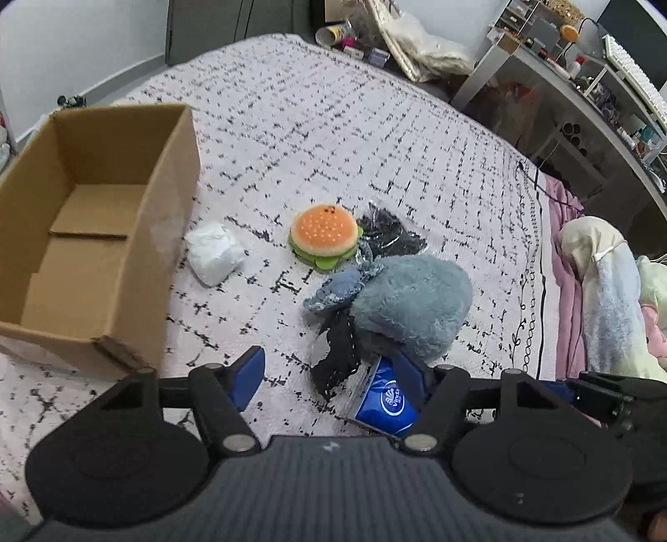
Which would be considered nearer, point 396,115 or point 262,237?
point 262,237

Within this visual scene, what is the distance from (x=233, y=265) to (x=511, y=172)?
0.52 m

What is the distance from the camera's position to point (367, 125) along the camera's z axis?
42.1cm

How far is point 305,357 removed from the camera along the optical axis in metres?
0.23

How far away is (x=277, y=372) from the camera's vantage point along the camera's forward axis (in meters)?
0.21

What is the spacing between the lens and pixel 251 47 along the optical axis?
19.31 inches

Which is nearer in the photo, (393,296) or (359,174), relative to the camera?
(393,296)

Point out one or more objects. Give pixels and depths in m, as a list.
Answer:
- grey-blue plush toy (412,304): 0.179 m

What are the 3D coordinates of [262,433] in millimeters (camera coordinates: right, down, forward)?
(-47, 107, 192)

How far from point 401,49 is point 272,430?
2.891 ft

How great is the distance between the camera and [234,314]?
0.23 metres

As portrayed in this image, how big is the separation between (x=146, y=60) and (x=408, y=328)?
176.5 centimetres

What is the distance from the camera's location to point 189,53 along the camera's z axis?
115.6 cm

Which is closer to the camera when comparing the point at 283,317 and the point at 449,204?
the point at 283,317

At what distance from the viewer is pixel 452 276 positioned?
0.645ft

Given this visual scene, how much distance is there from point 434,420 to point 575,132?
112.2cm

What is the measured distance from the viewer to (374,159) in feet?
1.23

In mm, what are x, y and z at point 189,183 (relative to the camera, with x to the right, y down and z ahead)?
(-119, -80, 235)
